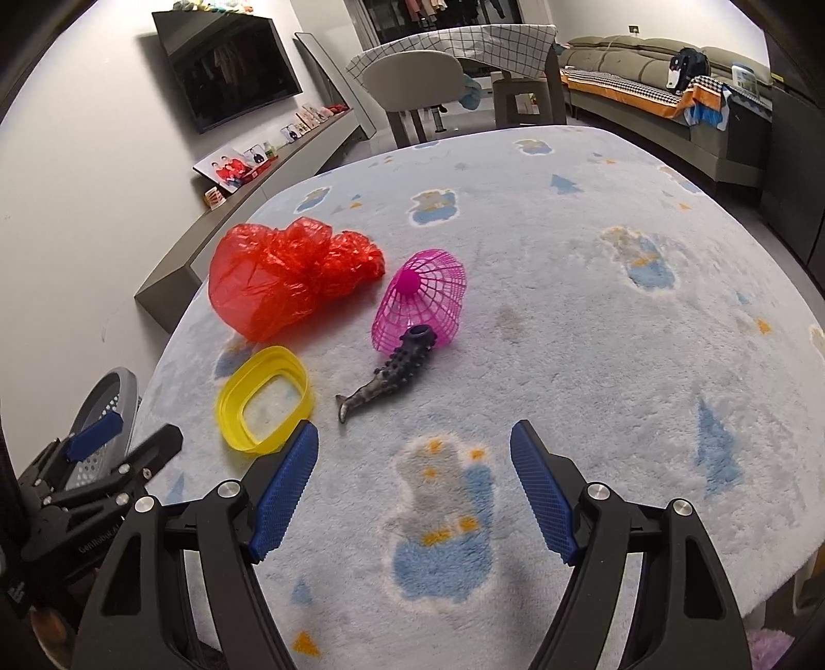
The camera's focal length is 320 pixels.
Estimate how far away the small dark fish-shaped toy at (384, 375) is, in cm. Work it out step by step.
Physical size: about 7.5 cm
Edges: (339, 418), (433, 331)
Apparent size = sqrt((433 - 339)^2 + (418 - 331)^2) = 128 px
Depth = focal length * physical size / apparent size = 320 * 7.5 / 128 = 18.8 cm
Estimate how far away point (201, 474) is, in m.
0.181
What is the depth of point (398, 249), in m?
0.280
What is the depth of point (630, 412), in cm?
13.5
